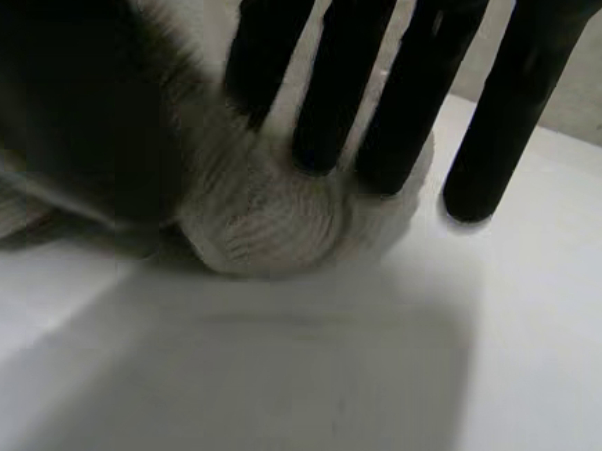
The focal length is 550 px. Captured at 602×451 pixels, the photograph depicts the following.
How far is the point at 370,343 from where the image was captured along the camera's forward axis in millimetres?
157

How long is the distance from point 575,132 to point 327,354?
20.96 inches

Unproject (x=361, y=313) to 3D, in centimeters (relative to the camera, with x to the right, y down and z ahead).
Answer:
(1.9, 2.7, 16.8)

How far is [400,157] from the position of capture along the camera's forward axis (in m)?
0.14

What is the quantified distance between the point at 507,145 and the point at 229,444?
0.293ft

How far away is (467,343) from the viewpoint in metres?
0.17

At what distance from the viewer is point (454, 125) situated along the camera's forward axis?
1.524ft

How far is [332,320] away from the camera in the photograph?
162 mm

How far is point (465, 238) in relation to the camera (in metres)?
0.23

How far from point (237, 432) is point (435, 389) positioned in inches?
2.26

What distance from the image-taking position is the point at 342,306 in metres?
0.17

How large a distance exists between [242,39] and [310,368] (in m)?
0.09

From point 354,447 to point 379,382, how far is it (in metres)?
0.02

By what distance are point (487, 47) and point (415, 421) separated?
1.702 feet

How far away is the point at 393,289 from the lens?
184mm

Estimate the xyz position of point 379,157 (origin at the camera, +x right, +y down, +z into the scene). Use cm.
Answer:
(2.0, -1.7, 13.9)

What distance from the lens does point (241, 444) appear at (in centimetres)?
11.7

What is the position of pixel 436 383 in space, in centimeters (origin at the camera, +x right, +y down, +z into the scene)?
(3.7, 4.3, 14.9)
